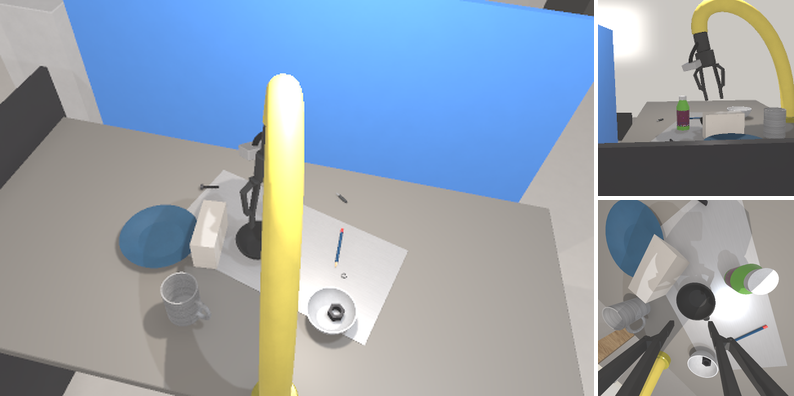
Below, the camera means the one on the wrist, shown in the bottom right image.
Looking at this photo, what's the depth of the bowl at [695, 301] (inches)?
9.5
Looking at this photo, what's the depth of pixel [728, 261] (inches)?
7.7
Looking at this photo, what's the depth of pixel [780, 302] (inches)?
7.9
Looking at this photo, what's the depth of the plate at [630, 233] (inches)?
8.7
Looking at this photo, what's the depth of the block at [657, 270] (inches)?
6.0
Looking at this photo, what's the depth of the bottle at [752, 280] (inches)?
3.5
